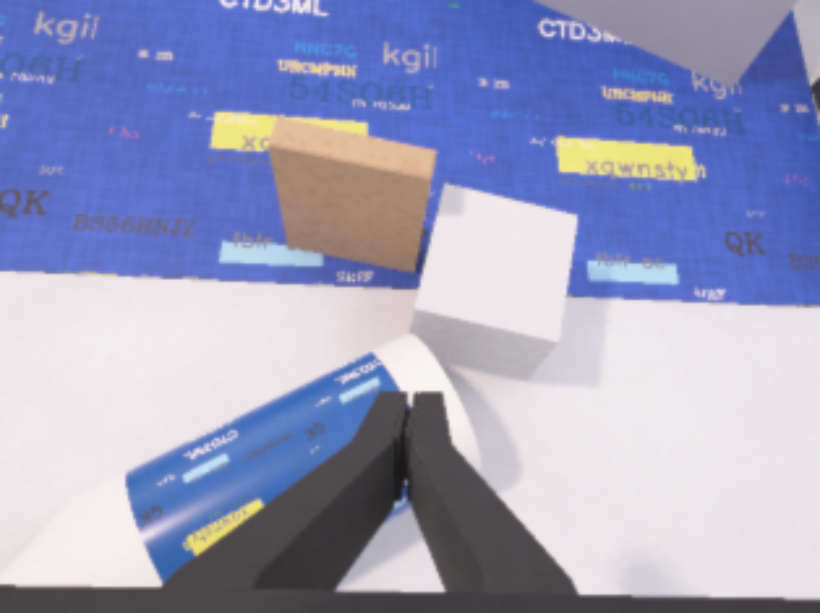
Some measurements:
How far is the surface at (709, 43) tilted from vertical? roughly 0°
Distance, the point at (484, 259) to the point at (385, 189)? roughly 4 cm
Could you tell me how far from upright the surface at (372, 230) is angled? roughly 0°
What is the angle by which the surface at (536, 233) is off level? roughly 0°
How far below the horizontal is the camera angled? roughly 68°
